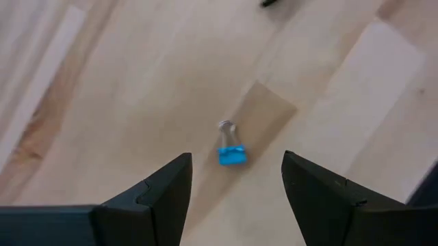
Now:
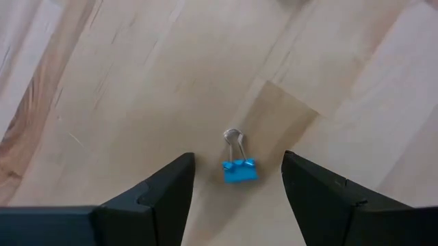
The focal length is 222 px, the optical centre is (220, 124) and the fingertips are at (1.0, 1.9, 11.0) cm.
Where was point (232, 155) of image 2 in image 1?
[225, 142]
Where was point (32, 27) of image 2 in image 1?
[60, 27]
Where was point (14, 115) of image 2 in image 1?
[38, 103]
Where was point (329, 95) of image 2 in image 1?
[306, 94]
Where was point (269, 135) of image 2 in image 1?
[257, 126]
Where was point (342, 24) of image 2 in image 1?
[318, 37]
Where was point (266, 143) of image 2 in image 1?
[254, 133]
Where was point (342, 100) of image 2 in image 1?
[316, 99]
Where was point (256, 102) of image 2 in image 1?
[246, 98]
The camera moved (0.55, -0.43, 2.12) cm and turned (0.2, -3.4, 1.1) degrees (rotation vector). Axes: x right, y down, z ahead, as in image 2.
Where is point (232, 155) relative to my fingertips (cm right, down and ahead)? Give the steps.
Same point in image 1: (225, 142)
Lens distortion: small
Corrected for the turn = (225, 142) rotated by (-0.2, 3.4, -1.1) degrees = (239, 143)
Shift in y = 143 − 155 = -12 px
Pixels from centre = 143 − 124 = 19 px
Depth = (focal length × move down − pixels from centre × move ahead) / shift = (222 × (-0.43) − 19 × 2.12) / (-12) = (-95.46 − 40.28) / (-12) = -135.74 / (-12) = 11.3 cm
Right of the camera = (x − centre x) × depth / focal length = (232 − 220) × 11.3 / 222 = 0.6 cm
Down from the camera = (y − centre y) × depth / focal length = (155 − 124) × 11.3 / 222 = 1.6 cm
Offset = (right, down, depth) − fingertips = (0.6, 1.6, 11.3) − (1.0, 1.9, 11.0) = (-0.4, -0.3, 0.3) cm
If I closed now, would that point be between the fingertips? yes
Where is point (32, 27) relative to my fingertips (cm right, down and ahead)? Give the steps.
Same point in image 1: (60, 27)
Lens distortion: small
Corrected for the turn = (60, 27) rotated by (-0.2, 3.4, -1.1) degrees = (78, 35)
Shift in x = 78 − 32 = 46 px
Pixels from centre = 78 − 220 = -142 px
Depth = (focal length × move right − pixels from centre × move ahead) / shift = (222 × 0.55 − (-142) × 2.12) / 46 = (122.1 − (-301.04)) / 46 = 423.14 / 46 = 9.2 cm
Right of the camera = (x − centre x) × depth / focal length = (32 − 220) × 9.2 / 222 = -7.8 cm
Down from the camera = (y − centre y) × depth / focal length = (27 − 124) × 9.2 / 222 = -4.0 cm
Offset = (right, down, depth) − fingertips = (-7.8, -4.0, 9.2) − (1.0, 1.9, 11.0) = (-8.8, -5.9, -1.8) cm
If I closed now, would that point be between the fingertips? no
